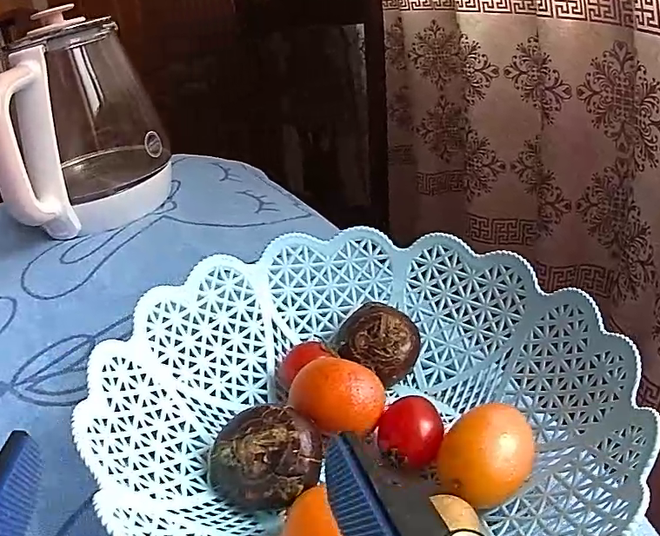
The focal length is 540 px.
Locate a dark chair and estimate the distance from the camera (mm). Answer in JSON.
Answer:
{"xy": [324, 102], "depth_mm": 1282}

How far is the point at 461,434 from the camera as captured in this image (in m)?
0.184

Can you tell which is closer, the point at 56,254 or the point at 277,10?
the point at 56,254

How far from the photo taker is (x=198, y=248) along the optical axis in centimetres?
38.3

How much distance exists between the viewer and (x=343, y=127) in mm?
1298

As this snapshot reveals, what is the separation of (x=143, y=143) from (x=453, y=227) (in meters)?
0.808

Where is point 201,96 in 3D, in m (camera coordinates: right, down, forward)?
(-0.467, -0.665, 1.944)

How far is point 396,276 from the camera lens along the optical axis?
27.9cm

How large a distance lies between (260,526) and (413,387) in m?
0.105

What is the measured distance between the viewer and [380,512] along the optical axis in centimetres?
8.8

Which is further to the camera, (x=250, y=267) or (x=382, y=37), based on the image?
(x=382, y=37)

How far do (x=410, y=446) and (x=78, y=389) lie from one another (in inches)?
6.90

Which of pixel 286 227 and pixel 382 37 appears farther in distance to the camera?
pixel 382 37

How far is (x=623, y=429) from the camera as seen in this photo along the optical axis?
17.1cm

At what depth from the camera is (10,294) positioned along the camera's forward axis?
341 mm

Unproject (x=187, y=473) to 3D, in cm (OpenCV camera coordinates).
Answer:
(-5.3, 8.0, 19.0)

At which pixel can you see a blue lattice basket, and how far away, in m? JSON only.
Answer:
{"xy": [185, 362], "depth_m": 0.229}

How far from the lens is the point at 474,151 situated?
0.887 m

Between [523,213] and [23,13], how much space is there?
169.6 cm

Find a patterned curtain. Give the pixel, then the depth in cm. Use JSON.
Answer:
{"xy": [620, 128], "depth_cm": 64.9}
